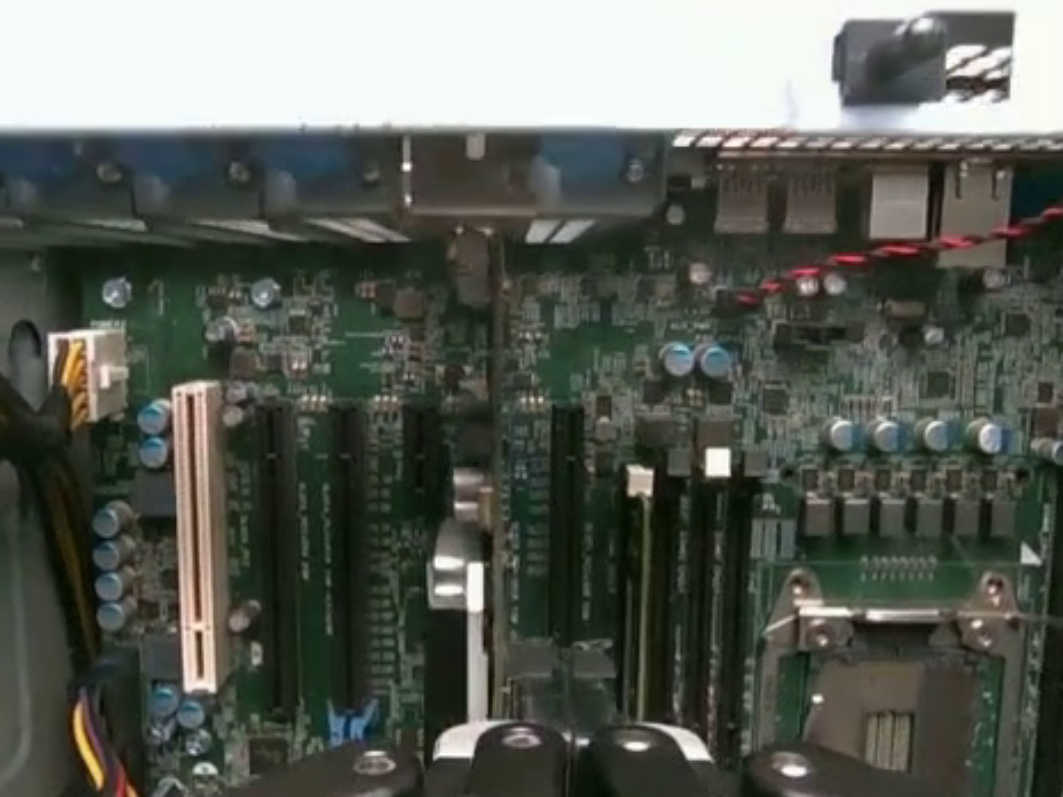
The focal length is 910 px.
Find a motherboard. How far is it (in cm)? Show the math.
Position in the image: (743, 482)
Edge pixels: (94, 486), (1056, 489)
Size in pixels = √((1056 - 94)² + (489 - 486)²) = 962 px
Real size ≈ 27.4 cm
Depth = focal length · real size / size in pixels = 910 · 27.4 / 962 = 25.9 cm
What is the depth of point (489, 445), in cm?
19.1
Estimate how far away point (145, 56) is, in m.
0.097
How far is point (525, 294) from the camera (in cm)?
24.9
